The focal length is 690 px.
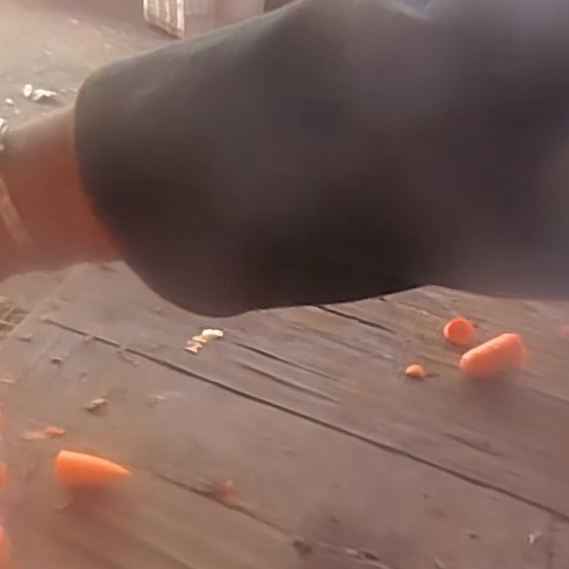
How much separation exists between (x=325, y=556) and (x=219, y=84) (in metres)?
0.48

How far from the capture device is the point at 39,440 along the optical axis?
2.160 ft

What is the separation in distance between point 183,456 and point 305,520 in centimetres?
13.3

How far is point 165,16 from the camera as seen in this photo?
2.53m

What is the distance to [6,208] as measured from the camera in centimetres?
25.4

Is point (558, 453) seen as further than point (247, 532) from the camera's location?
Yes

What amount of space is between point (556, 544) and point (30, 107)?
6.056ft

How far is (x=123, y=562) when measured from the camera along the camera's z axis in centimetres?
57.3

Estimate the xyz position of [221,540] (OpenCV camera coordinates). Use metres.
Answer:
(-0.057, 0.226, 0.597)

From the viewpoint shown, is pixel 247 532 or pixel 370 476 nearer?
pixel 247 532

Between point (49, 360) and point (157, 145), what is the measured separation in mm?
566

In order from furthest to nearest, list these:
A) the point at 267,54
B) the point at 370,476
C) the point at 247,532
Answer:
the point at 370,476 > the point at 247,532 > the point at 267,54

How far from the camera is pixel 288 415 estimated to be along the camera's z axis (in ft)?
2.36

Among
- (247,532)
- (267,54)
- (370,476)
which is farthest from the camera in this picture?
(370,476)

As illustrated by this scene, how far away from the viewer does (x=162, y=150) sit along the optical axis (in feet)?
0.81

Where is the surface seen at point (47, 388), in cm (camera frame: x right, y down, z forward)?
(-25.6, 11.2, 71.9)

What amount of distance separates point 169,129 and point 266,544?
454 millimetres

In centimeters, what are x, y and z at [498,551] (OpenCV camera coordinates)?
(19.0, 24.1, 62.4)

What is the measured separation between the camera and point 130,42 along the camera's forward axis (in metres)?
2.58

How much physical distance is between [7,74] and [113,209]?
2.11 meters

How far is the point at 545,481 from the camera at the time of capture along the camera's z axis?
0.69 m

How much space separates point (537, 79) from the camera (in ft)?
0.79
